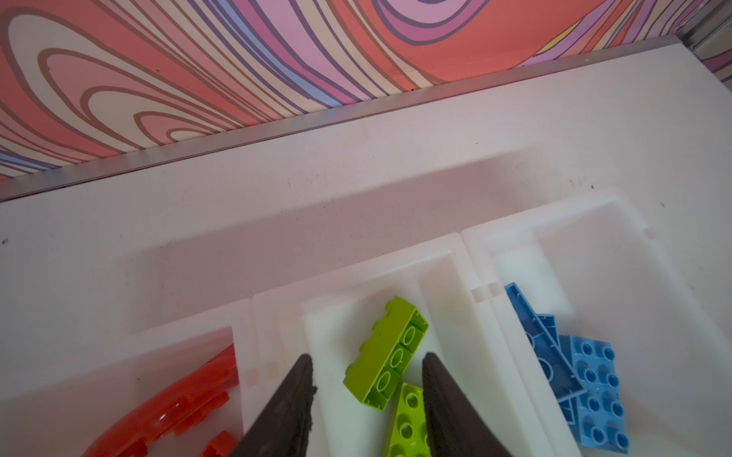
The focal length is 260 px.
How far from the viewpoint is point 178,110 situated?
0.825 ft

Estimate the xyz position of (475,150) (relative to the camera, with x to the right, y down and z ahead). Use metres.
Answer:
(0.115, -0.074, 0.275)

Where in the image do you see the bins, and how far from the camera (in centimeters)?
[467,269], 14.4 centimeters

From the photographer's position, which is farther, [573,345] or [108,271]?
[108,271]

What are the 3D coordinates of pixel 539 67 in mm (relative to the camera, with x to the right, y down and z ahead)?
(231, -198, 346)

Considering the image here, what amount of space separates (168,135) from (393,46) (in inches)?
9.92

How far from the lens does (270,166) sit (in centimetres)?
25.3

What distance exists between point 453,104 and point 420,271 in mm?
219

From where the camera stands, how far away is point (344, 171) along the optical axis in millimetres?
256

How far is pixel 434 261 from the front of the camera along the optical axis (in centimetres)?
15.0

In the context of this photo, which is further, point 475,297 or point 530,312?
point 530,312

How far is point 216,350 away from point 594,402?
0.243 m

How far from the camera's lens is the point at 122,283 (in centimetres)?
20.8

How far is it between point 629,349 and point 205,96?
15.82 inches

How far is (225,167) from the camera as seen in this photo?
0.820 ft

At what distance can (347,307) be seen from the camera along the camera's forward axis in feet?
0.674

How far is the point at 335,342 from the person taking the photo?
0.641 ft

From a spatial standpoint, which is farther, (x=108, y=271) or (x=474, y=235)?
(x=108, y=271)
